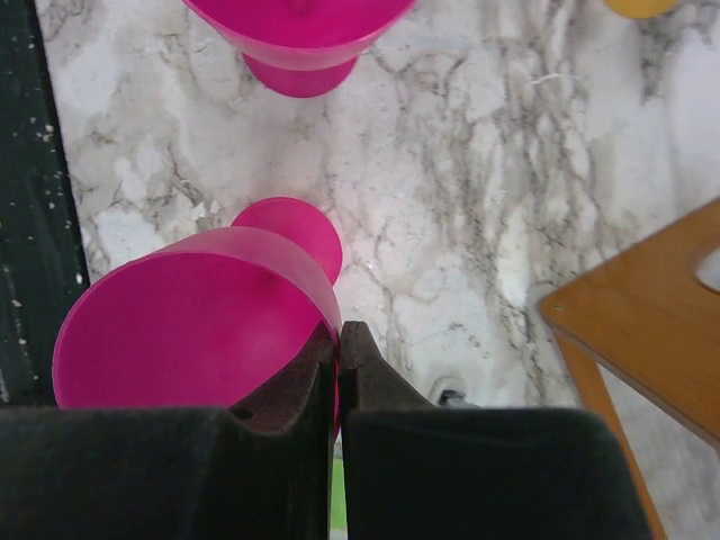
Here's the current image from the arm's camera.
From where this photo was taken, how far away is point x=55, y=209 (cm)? 27.2
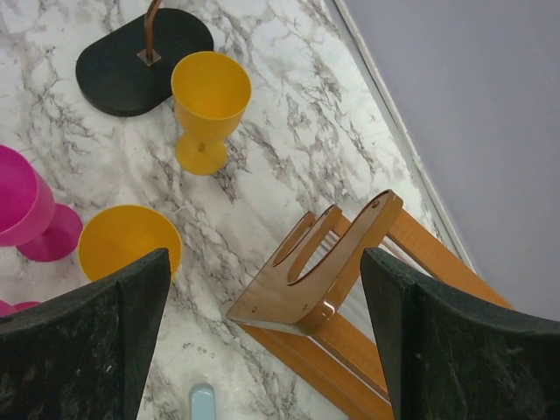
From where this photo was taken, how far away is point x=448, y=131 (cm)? 57.5
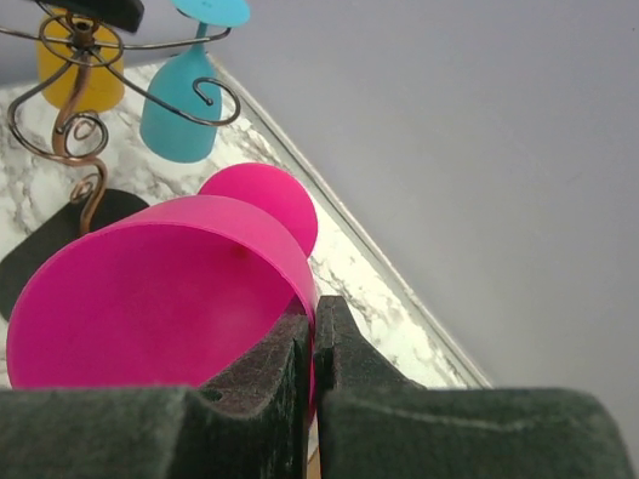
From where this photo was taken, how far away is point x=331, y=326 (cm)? 11.2
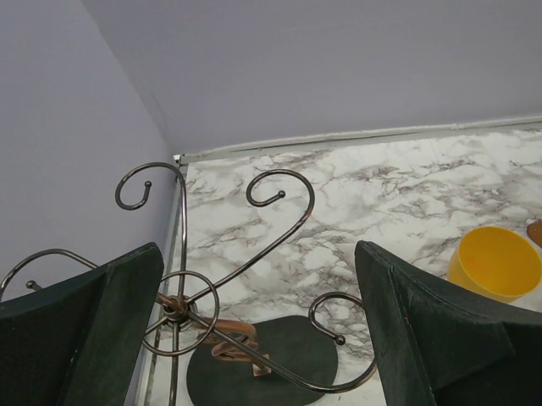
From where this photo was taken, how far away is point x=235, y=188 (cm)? 67.8
